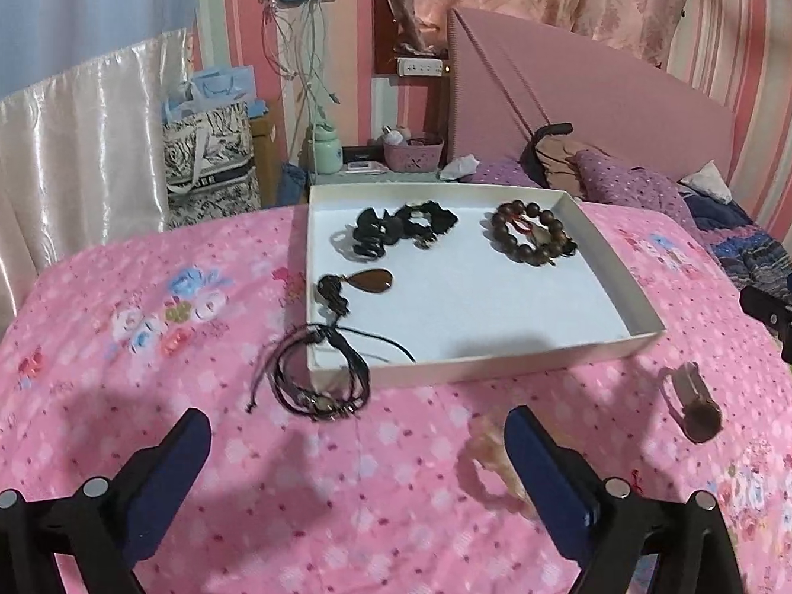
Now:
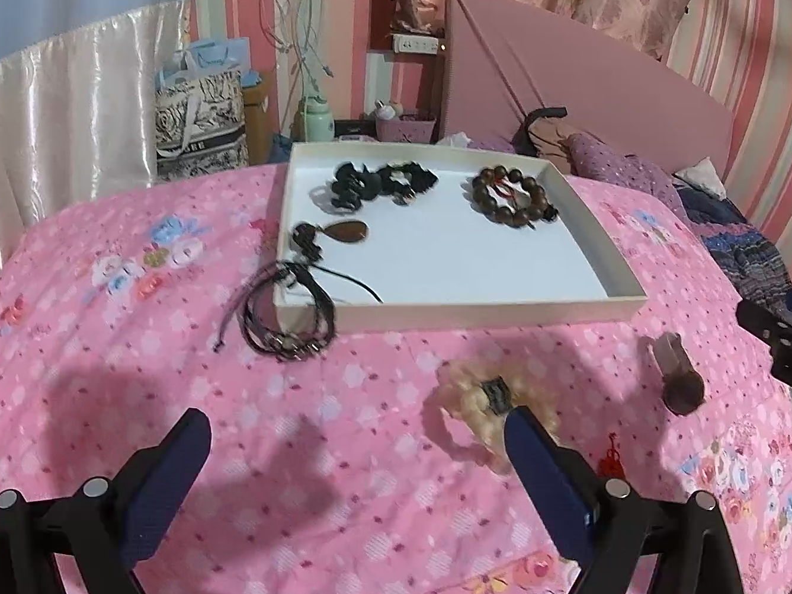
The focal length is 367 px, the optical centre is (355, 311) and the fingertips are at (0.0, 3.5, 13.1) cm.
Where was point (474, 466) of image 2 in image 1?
[507, 514]
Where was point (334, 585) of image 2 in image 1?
out of view
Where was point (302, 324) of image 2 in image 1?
[335, 383]
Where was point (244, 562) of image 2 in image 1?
out of view
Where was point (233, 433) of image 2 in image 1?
[272, 495]
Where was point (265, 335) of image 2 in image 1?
[298, 395]
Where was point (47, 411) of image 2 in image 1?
[77, 472]
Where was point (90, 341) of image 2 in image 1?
[117, 400]
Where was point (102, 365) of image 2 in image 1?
[131, 427]
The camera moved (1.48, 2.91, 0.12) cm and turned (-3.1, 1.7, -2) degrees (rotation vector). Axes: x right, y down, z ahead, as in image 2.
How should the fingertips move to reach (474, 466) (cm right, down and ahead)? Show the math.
Match in image 1: (507, 514)
Lens distortion: too large to triangulate
Depth ≈ 21.6 cm
Right of the camera ≈ 7.8 cm
Down from the camera ≈ 10.1 cm
Offset = (right, down, depth) − fingertips = (7.8, 10.1, 21.6) − (0.0, 3.5, 13.1) = (7.8, 6.6, 8.5) cm
Would the fingertips close on that exact spot? no
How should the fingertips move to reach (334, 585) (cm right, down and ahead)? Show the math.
Match in image 1: out of view, so can't triangulate
Depth ≈ 16.6 cm
Right of the camera ≈ -1.2 cm
Down from the camera ≈ 15.7 cm
Offset = (right, down, depth) − fingertips = (-1.2, 15.7, 16.6) − (0.0, 3.5, 13.1) = (-1.2, 12.2, 3.5) cm
Would the fingertips close on that exact spot? no
